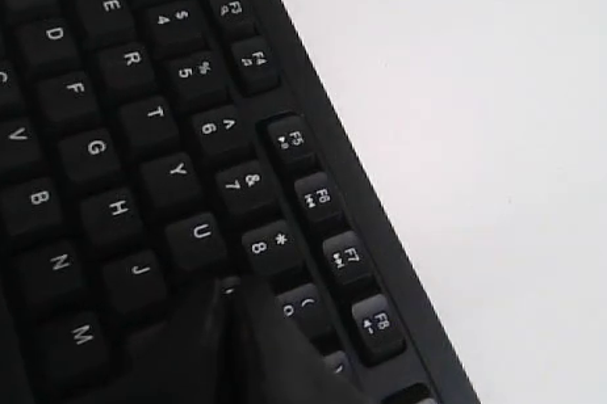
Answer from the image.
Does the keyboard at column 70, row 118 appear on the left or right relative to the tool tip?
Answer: Left
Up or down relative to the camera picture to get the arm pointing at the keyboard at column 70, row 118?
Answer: Up
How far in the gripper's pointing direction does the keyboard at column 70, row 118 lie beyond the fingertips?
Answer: 0.078 metres
